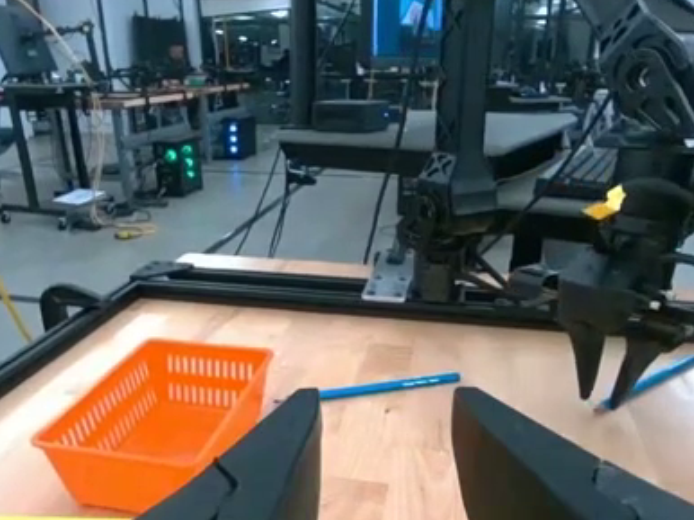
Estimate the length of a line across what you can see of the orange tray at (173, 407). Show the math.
True size ≈ 16.2 cm
Opposite edges: (70, 492), (243, 348)
Size in the image = √((243 - 70)² + (492 - 348)²) = 225 px
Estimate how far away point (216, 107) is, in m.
5.47
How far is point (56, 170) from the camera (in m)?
4.92
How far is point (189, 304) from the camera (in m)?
0.70
